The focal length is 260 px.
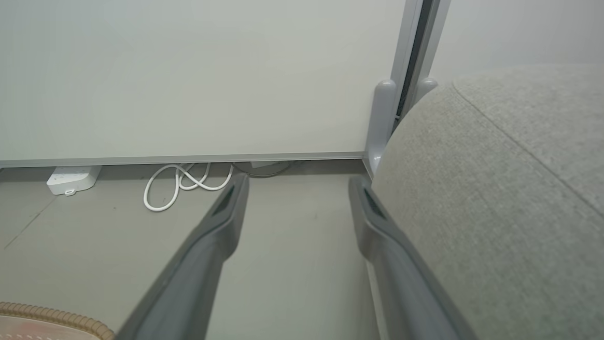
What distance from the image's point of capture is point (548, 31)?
43.1 cm

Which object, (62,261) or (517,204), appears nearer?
(517,204)

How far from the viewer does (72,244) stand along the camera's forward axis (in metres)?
0.469

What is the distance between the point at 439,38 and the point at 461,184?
0.401 metres

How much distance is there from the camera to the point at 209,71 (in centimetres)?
44.9

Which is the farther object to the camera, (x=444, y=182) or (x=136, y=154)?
(x=136, y=154)

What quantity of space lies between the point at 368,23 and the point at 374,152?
0.254 meters

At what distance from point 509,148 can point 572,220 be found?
51 millimetres

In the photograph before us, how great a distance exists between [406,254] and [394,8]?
1.480 ft

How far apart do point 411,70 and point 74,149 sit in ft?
2.351

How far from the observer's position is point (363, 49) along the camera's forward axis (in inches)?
17.28

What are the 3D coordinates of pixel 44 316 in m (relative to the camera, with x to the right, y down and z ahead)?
(-0.247, 0.141, 0.227)

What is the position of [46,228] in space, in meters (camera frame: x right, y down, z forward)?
(-0.526, 0.120, 0.498)

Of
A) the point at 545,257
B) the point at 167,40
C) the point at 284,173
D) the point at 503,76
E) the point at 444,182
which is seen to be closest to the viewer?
the point at 545,257

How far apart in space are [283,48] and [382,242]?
1.401ft

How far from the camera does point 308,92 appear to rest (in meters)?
0.482

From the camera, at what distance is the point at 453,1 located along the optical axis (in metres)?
0.403

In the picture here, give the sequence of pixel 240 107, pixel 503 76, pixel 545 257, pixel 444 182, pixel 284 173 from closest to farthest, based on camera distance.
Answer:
pixel 545 257 < pixel 444 182 < pixel 503 76 < pixel 240 107 < pixel 284 173

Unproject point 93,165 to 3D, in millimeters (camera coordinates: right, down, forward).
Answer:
(-518, -10, 614)

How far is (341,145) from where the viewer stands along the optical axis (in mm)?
563

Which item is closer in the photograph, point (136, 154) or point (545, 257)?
point (545, 257)

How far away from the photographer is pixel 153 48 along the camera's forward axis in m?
0.421

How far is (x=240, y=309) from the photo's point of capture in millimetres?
385
